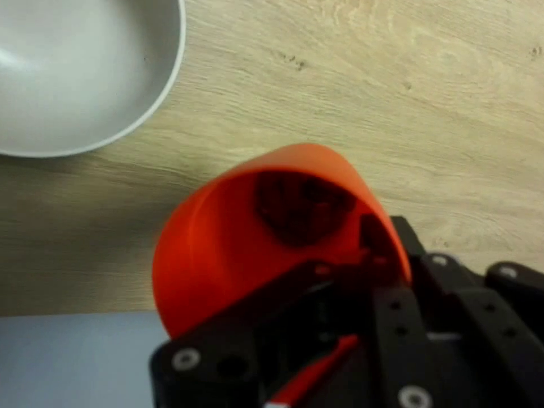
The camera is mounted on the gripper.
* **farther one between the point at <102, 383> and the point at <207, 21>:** point at <102, 383>
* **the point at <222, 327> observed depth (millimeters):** 96
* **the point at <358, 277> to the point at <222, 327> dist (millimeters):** 45
